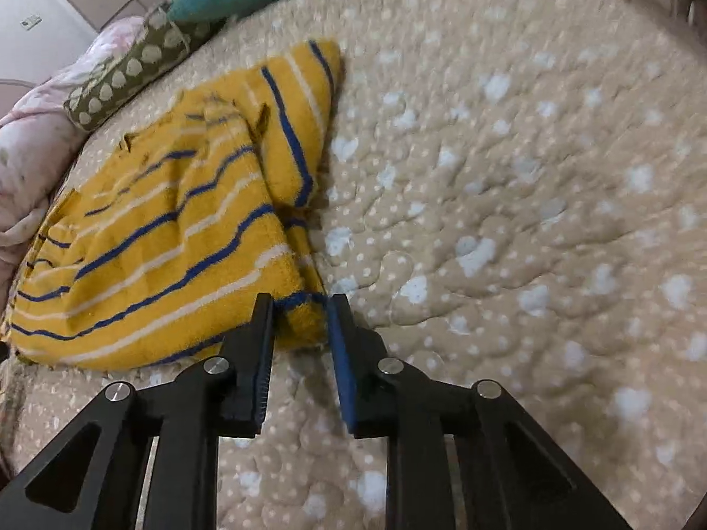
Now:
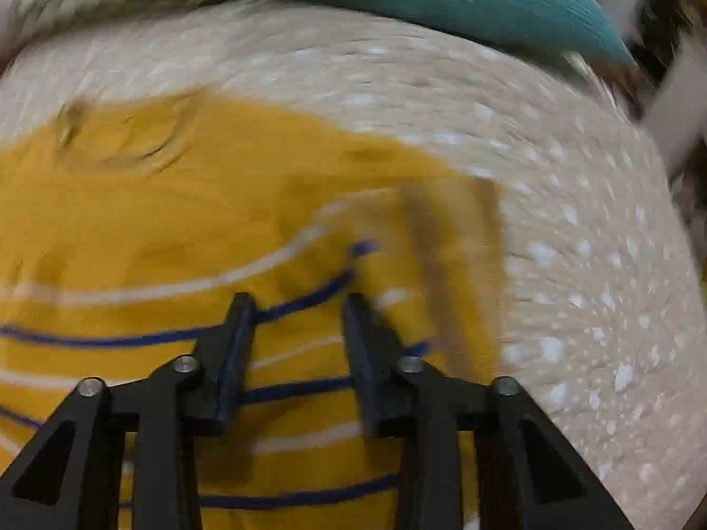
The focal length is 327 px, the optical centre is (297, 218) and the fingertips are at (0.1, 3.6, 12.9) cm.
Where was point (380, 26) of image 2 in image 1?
[282, 5]
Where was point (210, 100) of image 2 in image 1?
[190, 93]
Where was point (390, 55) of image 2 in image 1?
[285, 20]
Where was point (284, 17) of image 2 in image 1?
[232, 34]
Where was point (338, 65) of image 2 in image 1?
[260, 43]
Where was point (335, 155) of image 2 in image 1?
[249, 77]
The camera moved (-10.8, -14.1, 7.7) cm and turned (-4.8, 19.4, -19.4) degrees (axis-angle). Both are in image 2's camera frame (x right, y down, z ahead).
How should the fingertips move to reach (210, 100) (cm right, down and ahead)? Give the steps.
Match in image 1: (190, 93)
Lens distortion: too large to triangulate
Depth: about 18.8 cm
Right of the camera: about -5.4 cm
Down from the camera: about -7.3 cm
Offset = (right, down, depth) - fingertips = (-5.4, -7.3, 18.8) - (0.1, 3.6, 12.9) = (-5.5, -10.9, 5.9) cm
Would the fingertips close on that exact spot? no
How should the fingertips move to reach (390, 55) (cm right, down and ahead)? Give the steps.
Match in image 1: (285, 20)
Lens distortion: significant, but it mostly cancels in the depth
Corrected for the turn = (285, 20) rotated by (4.8, -19.4, 19.4) degrees = (247, -39)
Parallax in x = 247 - 390 = -143 px
Pixels from centre = 247 - 297 = -50 px
Depth = (focal length * move right - pixels from centre * move ahead) / parallax = (327 * (-10.8) - (-50) * 7.7) / (-143) = (-3531.6 - (-385)) / (-143) = -3146.6 / (-143) = 22.0 cm
Right of the camera: about 7.1 cm
Down from the camera: about -12.5 cm
Offset = (right, down, depth) - fingertips = (7.1, -12.5, 22.0) - (0.1, 3.6, 12.9) = (7.0, -16.1, 9.1) cm
Would the fingertips close on that exact spot? no
